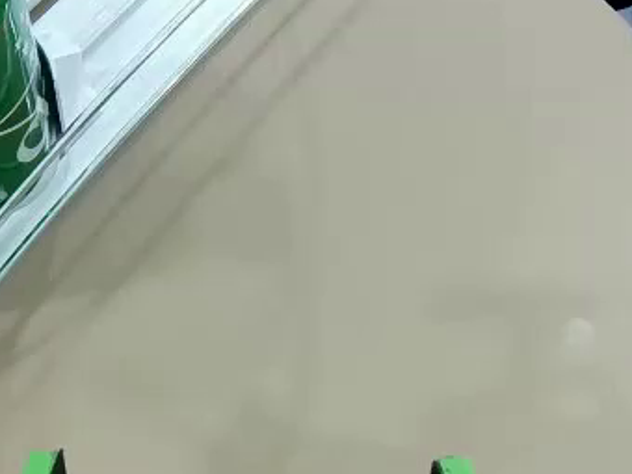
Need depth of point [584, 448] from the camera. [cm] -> 29.4 cm.
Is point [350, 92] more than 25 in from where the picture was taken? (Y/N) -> N.
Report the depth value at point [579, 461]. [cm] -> 29.1 cm.
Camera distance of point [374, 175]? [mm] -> 293 mm.
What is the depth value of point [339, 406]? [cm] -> 26.7 cm.
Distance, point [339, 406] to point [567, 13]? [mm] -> 250 mm.
